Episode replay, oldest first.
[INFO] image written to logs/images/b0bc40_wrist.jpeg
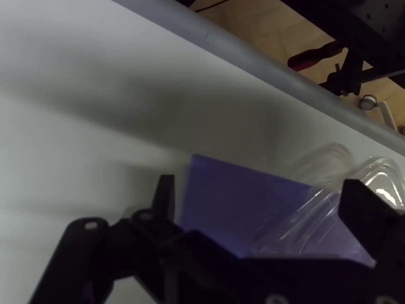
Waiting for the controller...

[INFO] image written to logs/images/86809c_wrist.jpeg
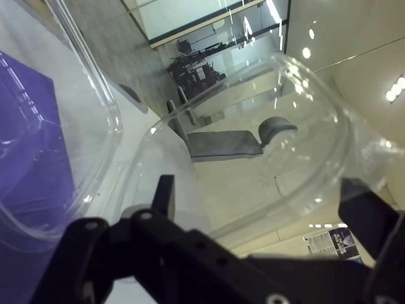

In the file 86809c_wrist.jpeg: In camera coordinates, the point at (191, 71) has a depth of 616.5 cm.
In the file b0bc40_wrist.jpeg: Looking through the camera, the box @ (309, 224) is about 31.4 cm away.
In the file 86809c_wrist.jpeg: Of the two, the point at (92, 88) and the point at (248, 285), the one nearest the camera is the point at (248, 285).
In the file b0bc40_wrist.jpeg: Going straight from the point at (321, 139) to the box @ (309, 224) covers 9.0 cm.
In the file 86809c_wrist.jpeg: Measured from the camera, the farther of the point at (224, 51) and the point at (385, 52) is the point at (224, 51).
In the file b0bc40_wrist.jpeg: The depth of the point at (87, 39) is 21.5 cm.
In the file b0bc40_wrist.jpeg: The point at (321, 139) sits 33.0 cm from the camera.
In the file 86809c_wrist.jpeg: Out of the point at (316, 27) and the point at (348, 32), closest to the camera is the point at (348, 32).
